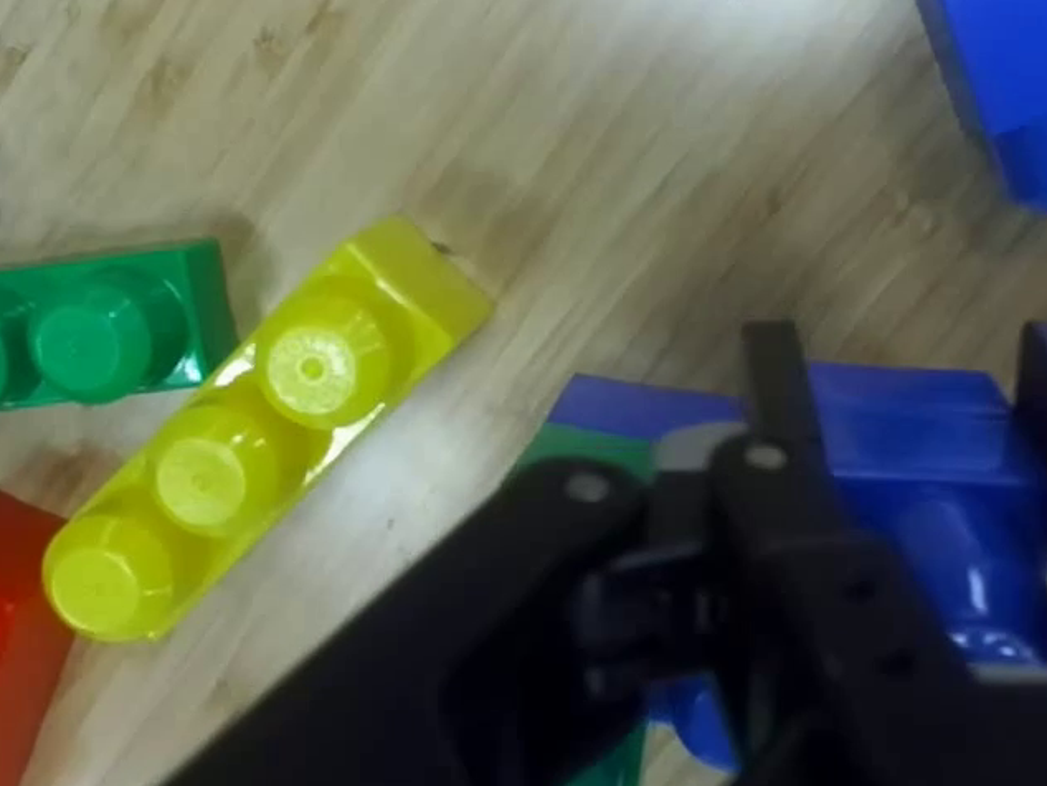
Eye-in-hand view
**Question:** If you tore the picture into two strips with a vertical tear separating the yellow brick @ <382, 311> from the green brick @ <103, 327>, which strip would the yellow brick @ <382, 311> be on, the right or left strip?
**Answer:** right

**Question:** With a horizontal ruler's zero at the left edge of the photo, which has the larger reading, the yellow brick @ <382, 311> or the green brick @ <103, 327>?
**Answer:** the yellow brick

